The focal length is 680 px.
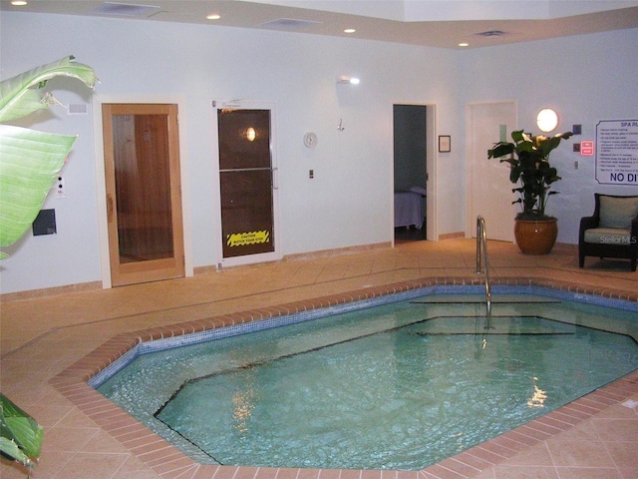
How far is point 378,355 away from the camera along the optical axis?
227 inches

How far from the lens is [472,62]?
1036 centimetres

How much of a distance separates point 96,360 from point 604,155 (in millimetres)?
6948

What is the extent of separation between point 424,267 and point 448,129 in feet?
9.86

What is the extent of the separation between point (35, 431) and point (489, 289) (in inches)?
242

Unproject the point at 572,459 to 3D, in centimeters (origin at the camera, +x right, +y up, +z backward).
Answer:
(125, -109, -335)

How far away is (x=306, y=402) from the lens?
4.77 metres

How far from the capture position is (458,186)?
10719 millimetres

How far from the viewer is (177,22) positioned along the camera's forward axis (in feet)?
24.9

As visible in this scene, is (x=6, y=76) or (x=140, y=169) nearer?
(x=6, y=76)

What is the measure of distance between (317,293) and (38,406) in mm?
3388

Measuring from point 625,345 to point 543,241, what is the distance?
3236mm

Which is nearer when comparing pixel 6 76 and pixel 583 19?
pixel 6 76

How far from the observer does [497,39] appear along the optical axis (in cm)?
924

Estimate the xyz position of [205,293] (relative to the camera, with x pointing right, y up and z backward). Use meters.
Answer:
(-1.20, -0.58, -7.21)

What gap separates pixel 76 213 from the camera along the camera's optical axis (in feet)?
23.7

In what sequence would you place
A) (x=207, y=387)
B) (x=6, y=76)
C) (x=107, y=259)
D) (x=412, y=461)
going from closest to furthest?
(x=412, y=461), (x=207, y=387), (x=6, y=76), (x=107, y=259)

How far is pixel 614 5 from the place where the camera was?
7230 millimetres

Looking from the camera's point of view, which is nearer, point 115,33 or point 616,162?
point 115,33

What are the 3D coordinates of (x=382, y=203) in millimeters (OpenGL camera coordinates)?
(918, 528, -9844)

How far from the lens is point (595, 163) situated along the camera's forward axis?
356 inches

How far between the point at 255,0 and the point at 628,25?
15.5ft

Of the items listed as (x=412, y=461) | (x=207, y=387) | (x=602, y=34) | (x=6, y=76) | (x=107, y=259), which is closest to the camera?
(x=412, y=461)
